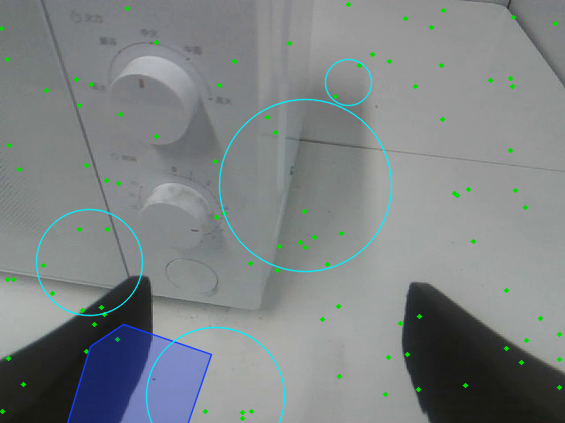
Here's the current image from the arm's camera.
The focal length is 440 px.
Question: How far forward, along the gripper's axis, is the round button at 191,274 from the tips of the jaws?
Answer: About 5.9 inches.

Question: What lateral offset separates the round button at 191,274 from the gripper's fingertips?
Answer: Left: 2.2 inches.

